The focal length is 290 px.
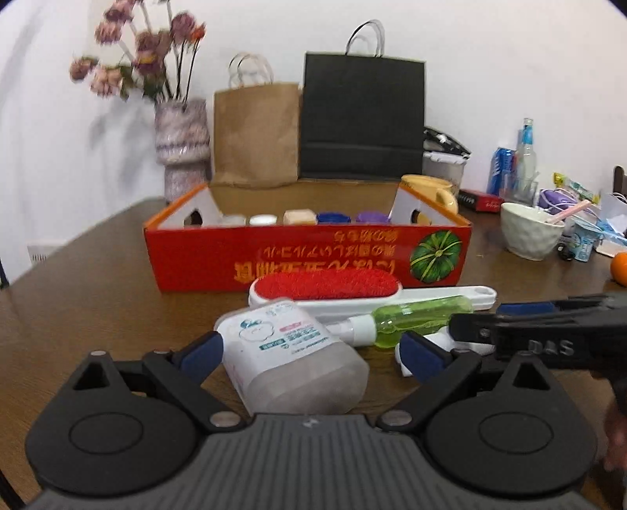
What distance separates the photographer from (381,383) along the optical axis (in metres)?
0.179

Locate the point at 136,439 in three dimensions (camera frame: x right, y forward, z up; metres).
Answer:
(-0.037, 0.045, -0.038)

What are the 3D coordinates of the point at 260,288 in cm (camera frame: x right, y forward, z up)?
(-4.1, 23.5, -2.2)

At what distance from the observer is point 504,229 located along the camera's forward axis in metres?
0.392

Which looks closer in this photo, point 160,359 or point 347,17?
point 160,359

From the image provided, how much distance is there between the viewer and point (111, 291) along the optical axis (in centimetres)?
27.0

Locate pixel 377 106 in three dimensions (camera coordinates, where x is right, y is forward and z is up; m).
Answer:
(0.130, 0.512, 0.305)

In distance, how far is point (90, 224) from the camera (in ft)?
2.475

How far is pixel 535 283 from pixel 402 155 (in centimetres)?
36.4

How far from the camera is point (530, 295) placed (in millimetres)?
276

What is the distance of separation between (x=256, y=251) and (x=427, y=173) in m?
0.467

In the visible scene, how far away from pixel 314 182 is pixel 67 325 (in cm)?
39.6

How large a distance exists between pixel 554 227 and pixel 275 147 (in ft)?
1.790

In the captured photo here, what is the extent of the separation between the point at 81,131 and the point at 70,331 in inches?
31.10

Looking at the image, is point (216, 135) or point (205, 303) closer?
point (205, 303)

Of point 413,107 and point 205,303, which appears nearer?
point 205,303

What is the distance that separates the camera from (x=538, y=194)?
517 mm

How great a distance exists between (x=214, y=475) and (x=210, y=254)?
0.764 feet

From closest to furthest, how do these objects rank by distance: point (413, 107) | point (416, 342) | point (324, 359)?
point (416, 342) → point (324, 359) → point (413, 107)

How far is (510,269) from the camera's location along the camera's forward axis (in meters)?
0.336

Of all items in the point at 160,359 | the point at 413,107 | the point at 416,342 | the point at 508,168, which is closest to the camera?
the point at 160,359

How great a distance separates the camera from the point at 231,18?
509 mm

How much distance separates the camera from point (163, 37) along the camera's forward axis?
1.247 ft
